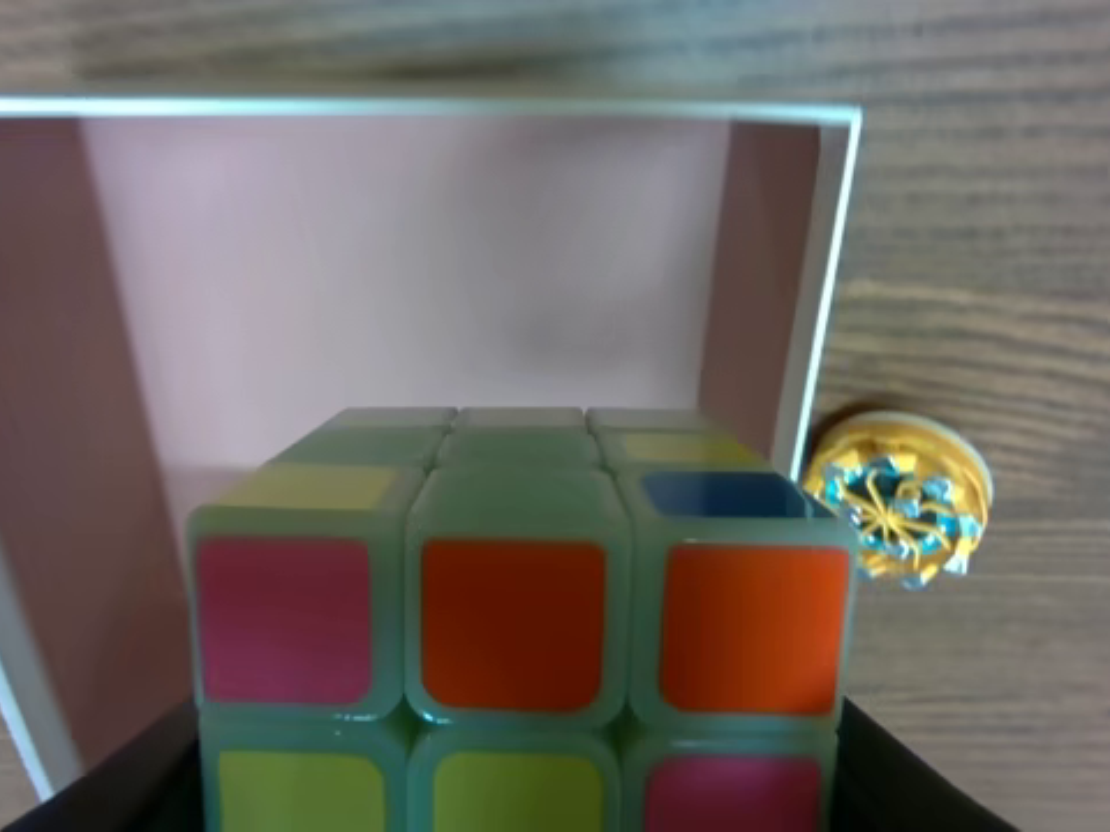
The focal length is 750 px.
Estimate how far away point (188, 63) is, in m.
0.209
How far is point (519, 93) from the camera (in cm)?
20.7
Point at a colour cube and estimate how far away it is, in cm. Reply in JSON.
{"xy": [523, 592], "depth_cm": 6.1}
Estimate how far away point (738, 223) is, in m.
0.211
